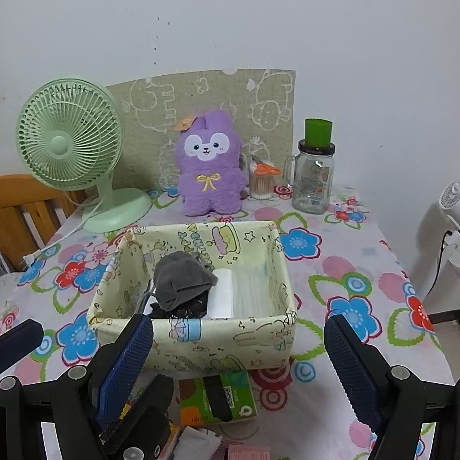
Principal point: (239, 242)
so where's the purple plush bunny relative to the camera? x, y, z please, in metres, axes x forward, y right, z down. (0.498, -0.049, -0.128)
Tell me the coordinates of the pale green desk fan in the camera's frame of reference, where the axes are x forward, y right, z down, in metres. (0.338, -0.275, -0.183)
